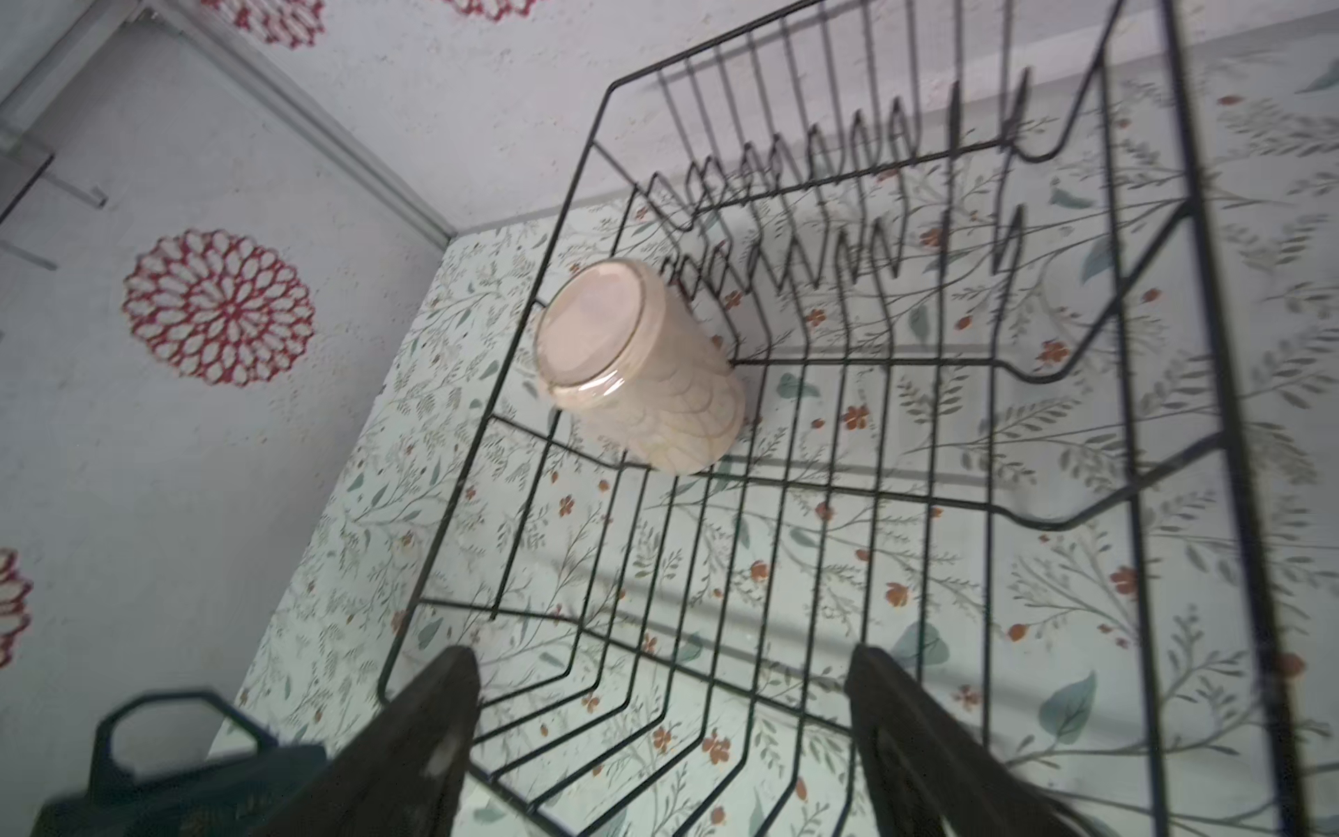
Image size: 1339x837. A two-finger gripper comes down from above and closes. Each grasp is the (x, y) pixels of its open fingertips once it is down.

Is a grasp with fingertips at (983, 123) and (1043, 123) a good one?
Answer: Yes

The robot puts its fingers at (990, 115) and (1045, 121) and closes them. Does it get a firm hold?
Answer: Yes

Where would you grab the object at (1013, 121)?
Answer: [[986, 121], [1042, 114]]

